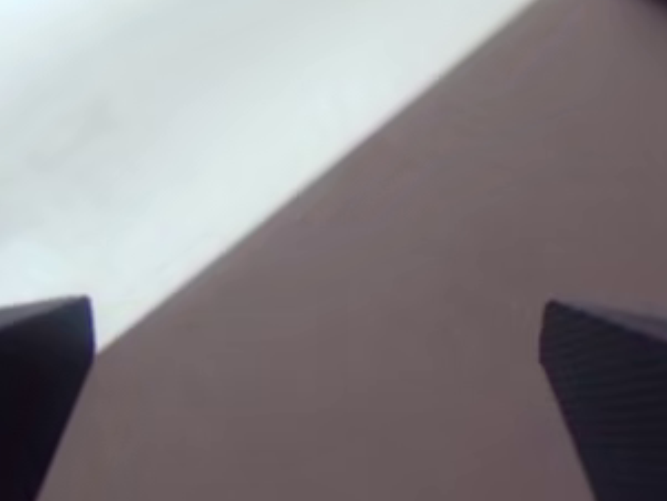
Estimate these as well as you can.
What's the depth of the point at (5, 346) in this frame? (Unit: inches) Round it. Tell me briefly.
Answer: Approximately 3 inches.
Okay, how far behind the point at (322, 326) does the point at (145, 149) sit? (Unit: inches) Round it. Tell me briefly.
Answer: Just about 3 inches.
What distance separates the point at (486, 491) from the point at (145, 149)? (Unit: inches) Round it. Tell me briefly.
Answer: ~14 inches
